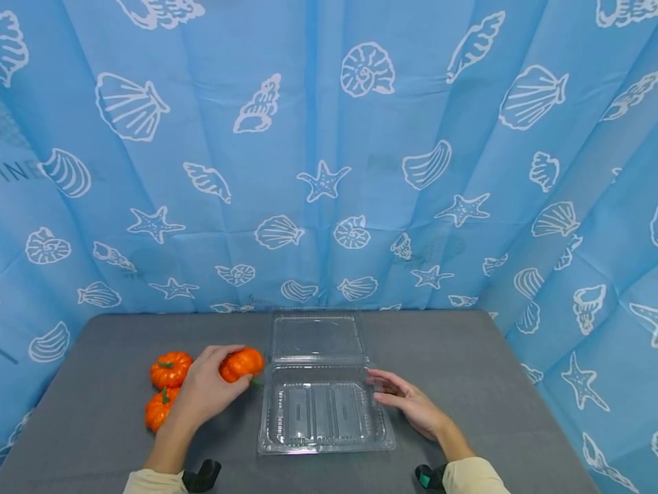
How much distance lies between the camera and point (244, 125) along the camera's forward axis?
0.49 m

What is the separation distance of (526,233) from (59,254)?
1.02 metres

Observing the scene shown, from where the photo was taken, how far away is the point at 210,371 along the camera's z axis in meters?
0.49

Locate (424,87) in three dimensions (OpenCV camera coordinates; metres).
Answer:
(0.137, -0.254, 0.474)

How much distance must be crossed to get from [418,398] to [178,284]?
558 mm

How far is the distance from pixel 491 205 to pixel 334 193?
31.1cm

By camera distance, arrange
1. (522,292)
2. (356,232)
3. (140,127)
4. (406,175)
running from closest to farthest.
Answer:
(140,127) < (406,175) < (356,232) < (522,292)

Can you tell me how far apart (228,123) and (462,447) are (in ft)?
2.12

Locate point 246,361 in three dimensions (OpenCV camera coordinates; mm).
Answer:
(-144, 222, 560)

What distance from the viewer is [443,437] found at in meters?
0.53

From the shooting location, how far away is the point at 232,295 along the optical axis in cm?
77.5

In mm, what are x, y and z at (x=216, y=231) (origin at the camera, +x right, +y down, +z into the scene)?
(-222, -35, 632)

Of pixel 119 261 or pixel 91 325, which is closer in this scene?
pixel 119 261

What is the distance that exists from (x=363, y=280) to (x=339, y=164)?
12.49 inches

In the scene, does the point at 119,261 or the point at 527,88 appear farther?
the point at 119,261

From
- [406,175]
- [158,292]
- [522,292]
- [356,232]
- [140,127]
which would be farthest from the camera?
[522,292]

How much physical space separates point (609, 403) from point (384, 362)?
1.217 feet

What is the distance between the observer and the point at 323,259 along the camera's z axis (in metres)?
0.71

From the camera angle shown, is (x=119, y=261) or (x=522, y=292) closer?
(x=119, y=261)

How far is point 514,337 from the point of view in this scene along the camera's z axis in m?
0.77

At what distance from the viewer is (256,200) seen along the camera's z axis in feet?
1.94

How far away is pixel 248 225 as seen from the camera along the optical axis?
0.63 m

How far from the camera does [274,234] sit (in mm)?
656
